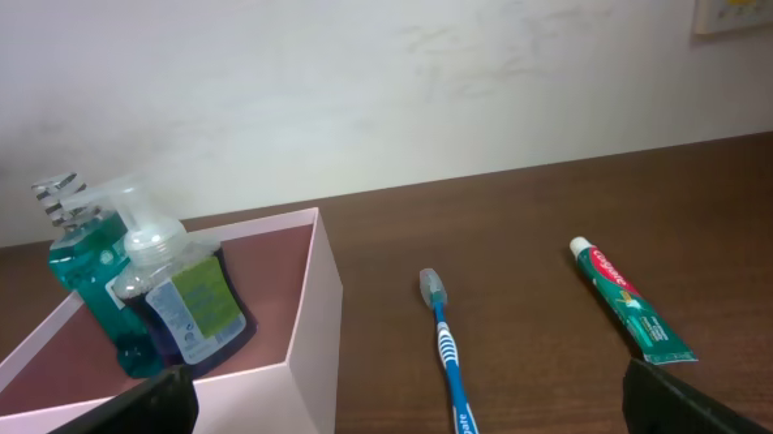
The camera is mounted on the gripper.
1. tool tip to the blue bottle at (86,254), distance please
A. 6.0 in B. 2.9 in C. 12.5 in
C
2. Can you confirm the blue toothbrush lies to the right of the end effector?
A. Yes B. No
A
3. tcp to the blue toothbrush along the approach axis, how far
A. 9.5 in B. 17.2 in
A
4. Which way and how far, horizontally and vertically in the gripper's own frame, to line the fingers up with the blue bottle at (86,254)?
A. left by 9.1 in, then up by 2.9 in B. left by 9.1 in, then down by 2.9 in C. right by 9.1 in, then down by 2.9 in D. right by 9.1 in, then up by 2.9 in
B
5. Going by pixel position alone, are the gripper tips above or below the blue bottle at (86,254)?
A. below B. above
A
